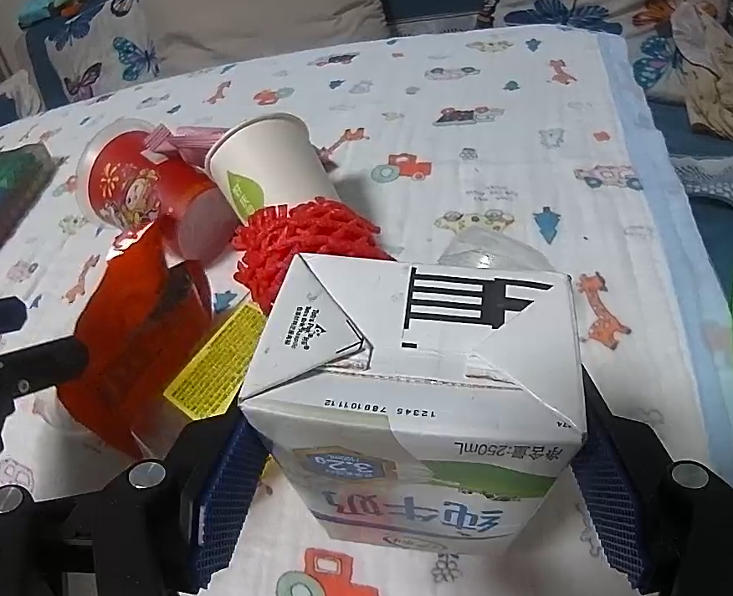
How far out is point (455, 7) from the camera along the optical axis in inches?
43.16

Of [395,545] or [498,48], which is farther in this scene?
[498,48]

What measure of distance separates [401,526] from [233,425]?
0.221 feet

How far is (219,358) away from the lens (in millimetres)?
222

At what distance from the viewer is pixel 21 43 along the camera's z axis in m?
1.356

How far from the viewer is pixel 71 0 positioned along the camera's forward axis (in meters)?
1.243

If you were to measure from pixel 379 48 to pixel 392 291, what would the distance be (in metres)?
0.517

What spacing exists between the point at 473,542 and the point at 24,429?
0.297 meters

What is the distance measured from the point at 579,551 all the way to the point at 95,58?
155.7 centimetres

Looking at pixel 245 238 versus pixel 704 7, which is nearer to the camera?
pixel 245 238

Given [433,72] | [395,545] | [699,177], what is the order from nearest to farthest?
[395,545]
[433,72]
[699,177]

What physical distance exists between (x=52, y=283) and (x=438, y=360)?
0.401 meters

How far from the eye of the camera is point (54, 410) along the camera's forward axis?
0.289 m

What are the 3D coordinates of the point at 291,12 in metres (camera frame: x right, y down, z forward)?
(-0.188, -0.653, 1.056)

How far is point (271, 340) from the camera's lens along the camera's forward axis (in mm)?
103

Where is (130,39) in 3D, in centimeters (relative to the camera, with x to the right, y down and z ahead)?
(-66.6, -67.5, 117.4)

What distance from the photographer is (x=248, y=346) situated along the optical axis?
22.3cm

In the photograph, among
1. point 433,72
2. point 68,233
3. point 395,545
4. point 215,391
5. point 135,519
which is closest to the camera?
point 135,519

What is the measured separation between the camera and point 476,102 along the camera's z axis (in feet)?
1.382

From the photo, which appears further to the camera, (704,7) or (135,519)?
(704,7)

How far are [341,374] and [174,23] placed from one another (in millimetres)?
1321

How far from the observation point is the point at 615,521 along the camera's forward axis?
0.077 metres

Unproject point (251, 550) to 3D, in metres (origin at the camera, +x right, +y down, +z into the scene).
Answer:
(-0.055, 0.117, 0.215)
